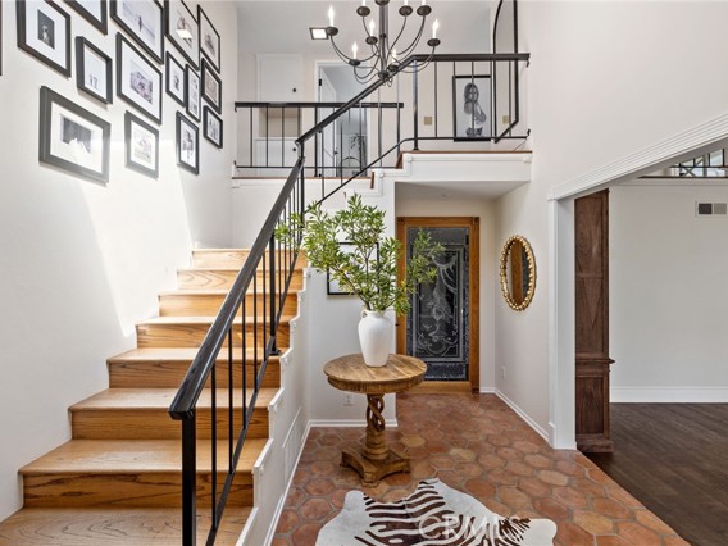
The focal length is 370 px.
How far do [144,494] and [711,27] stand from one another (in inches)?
122

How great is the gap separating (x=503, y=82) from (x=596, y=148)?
3434mm

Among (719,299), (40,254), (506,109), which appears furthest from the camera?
(506,109)

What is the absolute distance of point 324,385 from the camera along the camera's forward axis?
136 inches

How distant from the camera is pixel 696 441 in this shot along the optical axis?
3.06m

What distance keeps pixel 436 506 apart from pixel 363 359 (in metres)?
1.04

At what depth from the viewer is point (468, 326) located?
177 inches

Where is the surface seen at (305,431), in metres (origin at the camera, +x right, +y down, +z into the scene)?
(-0.50, 1.36, 3.19)

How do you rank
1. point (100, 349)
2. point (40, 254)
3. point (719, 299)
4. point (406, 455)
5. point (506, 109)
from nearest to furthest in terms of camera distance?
point (40, 254) < point (100, 349) < point (406, 455) < point (719, 299) < point (506, 109)

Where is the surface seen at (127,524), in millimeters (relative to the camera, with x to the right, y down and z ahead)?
(-938, 1000, 1477)

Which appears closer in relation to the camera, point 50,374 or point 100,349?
point 50,374

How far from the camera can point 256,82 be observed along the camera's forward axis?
5530 millimetres

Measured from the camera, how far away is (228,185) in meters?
3.90

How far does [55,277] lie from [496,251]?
13.3ft

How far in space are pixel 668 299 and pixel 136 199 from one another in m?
5.17

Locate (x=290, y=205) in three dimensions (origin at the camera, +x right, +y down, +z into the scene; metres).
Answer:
(-0.57, -0.52, 2.89)

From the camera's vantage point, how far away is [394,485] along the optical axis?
2.45 metres

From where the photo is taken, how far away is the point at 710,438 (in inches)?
122

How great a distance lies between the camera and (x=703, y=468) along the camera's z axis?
2.62 meters

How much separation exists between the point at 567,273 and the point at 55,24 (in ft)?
11.6

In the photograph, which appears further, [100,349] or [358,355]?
[358,355]

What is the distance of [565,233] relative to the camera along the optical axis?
2.94 metres

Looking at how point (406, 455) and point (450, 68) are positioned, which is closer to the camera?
point (406, 455)
